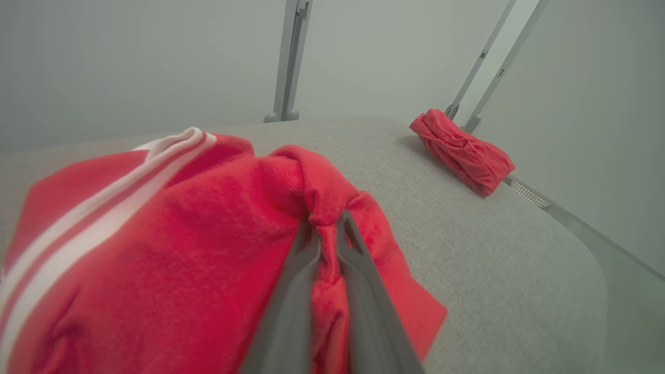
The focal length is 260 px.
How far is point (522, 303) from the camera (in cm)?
23.3
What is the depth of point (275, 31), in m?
0.553
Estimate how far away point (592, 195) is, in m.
0.835
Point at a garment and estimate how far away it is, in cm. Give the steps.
Position in the image: (479, 162)
Edges: (423, 114), (500, 181)
Size in the image = √((500 − 423)² + (181 − 114)²) = 102 px
Physical size ≈ 14.4 cm
Distance from the camera = focal length × physical size ÷ size in the image = 260 × 14.4 ÷ 102 = 36.7 cm
